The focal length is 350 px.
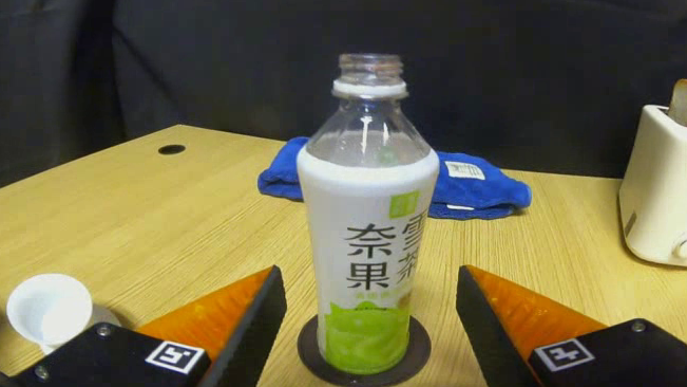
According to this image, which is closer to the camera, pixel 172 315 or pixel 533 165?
pixel 172 315

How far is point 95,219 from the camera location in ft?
1.063

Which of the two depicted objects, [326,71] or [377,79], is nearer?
[377,79]

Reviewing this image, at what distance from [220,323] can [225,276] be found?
0.560ft

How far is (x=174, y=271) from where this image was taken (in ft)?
0.863

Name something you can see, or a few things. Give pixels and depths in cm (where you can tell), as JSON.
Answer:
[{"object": "water bottle", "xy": [366, 237]}, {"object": "dark round coaster", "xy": [381, 379], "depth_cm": 17.1}, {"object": "white toaster", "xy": [686, 185]}, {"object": "blue towel", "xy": [470, 185], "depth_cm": 36.1}]

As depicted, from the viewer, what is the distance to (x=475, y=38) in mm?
338

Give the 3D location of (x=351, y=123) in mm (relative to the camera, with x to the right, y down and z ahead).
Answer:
(3, -25, 104)

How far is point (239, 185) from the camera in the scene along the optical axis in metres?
0.420

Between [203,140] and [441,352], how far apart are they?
1.827 ft

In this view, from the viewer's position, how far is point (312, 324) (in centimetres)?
21.3

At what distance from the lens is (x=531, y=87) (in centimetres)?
34.3

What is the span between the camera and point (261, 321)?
117mm

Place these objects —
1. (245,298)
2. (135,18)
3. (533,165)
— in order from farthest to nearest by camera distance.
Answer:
(135,18) > (533,165) > (245,298)

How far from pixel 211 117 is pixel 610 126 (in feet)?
2.220

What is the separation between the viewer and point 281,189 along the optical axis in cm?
38.8

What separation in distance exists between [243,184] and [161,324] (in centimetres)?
33.7

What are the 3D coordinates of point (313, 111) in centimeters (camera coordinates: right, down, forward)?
(-4.7, -14.3, 50.6)
